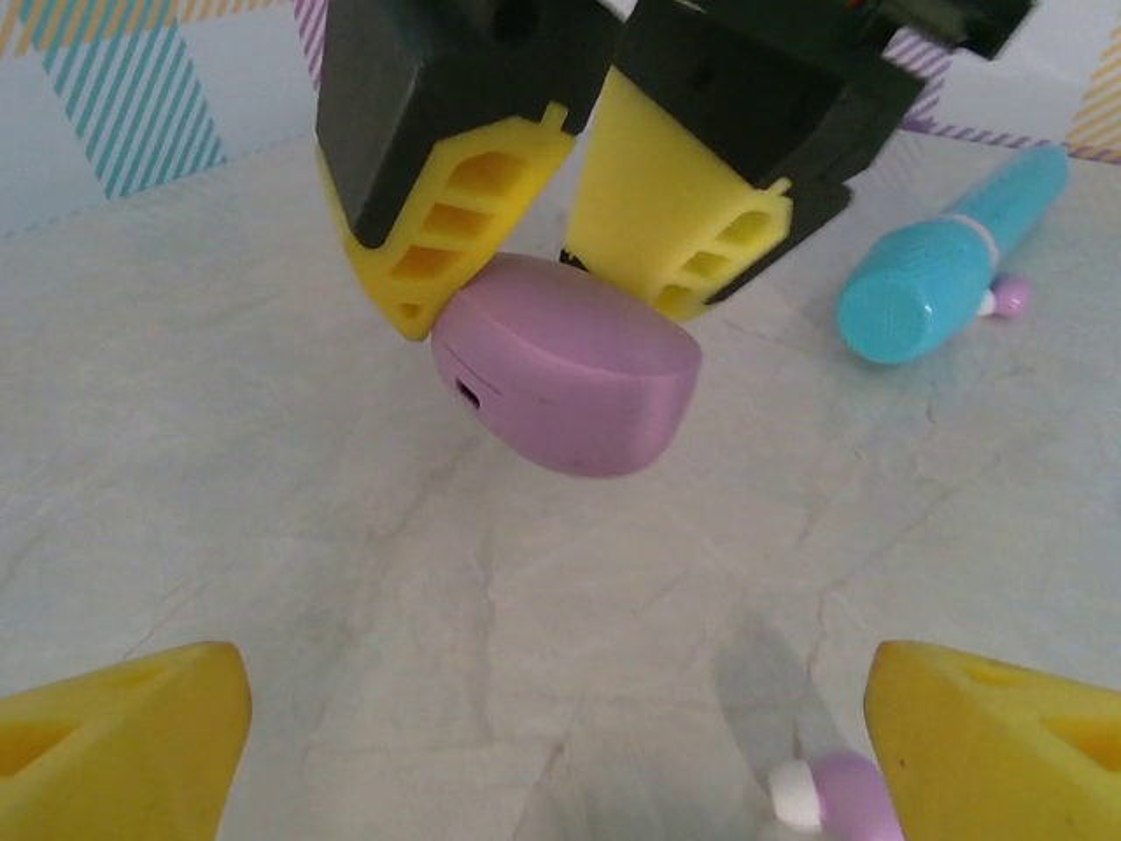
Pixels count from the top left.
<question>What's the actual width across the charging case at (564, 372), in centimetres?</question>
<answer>approximately 4.8 centimetres</answer>
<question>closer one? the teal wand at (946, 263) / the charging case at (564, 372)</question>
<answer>the charging case</answer>
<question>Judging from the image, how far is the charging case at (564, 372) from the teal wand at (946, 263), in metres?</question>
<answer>approximately 0.193 metres</answer>
